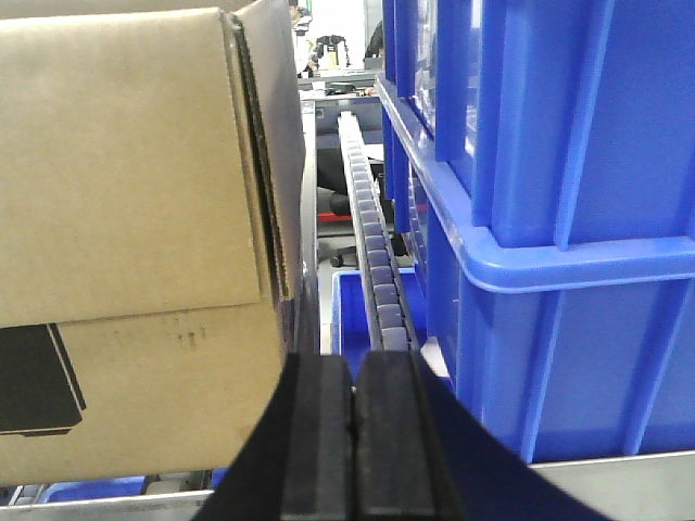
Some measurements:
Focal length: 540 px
Depth of the box at pixel (129, 249) from the viewer? A rough figure will do.
approx. 26 centimeters

Estimate the real-world distance between the box at pixel (129, 249) and the point at (199, 471). A rough figure will do.
approx. 17 centimeters

How far does the camera sit from the point at (232, 312)? A rough figure will do.
approx. 29 centimeters

Looking at this photo, what's the depth of the point at (80, 28)? A rough figure will do.
approx. 22 centimeters

distance from the point at (286, 233) to the point at (492, 186)? A rough figure will do.
approx. 11 centimeters

Estimate the distance from the camera to the point at (286, 233). A rough figure will do.
approx. 29 centimeters

I'd like to know which is nearer the camera: the point at (171, 290) or the point at (397, 432).
the point at (397, 432)

